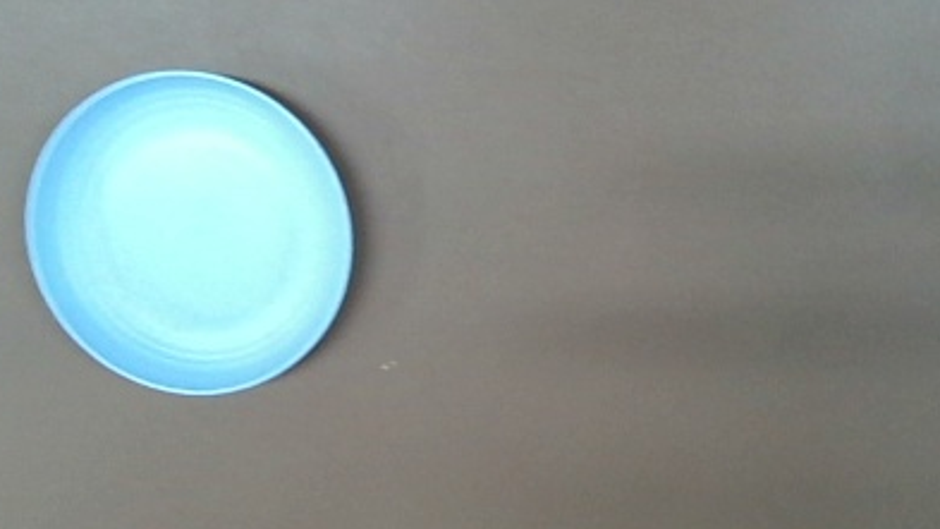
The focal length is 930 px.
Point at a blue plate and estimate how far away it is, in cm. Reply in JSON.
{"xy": [187, 209], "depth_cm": 57.6}
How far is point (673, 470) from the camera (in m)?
0.60
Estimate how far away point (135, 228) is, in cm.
57.9
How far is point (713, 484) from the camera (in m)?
0.60
